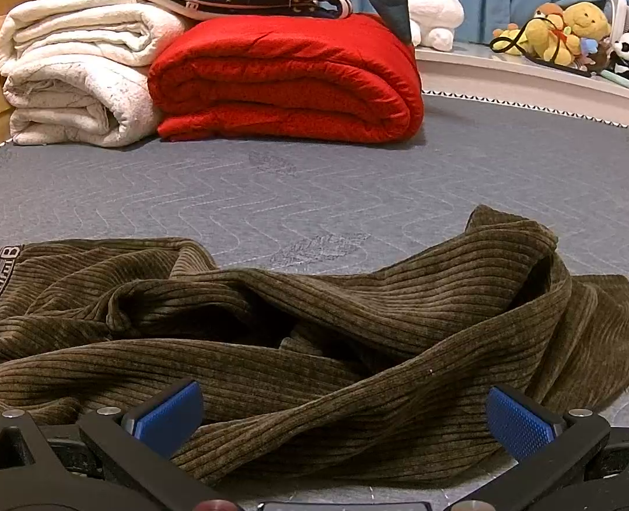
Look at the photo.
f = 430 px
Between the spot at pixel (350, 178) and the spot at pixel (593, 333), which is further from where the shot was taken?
spot at pixel (350, 178)
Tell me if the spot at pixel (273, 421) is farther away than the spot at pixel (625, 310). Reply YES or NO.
NO
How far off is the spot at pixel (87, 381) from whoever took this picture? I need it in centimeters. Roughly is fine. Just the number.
30
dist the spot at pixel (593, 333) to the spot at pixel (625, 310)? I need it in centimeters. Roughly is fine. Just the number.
6
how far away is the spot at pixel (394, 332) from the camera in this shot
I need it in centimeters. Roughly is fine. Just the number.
29
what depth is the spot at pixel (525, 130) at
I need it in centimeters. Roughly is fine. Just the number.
103
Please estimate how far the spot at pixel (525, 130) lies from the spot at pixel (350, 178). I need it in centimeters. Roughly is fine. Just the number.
59
